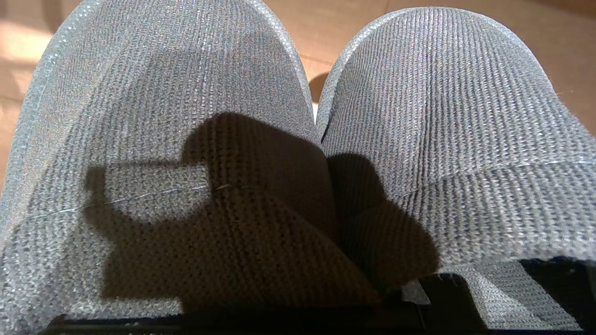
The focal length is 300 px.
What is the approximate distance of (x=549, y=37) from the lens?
1.611ft

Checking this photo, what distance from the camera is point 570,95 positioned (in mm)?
504

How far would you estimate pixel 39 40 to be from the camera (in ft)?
1.61

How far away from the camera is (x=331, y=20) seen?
1.606 ft

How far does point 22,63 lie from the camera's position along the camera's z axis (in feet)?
1.63

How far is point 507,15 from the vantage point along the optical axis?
487mm

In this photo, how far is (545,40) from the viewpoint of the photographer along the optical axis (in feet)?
1.61

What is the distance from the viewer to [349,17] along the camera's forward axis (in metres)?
0.49
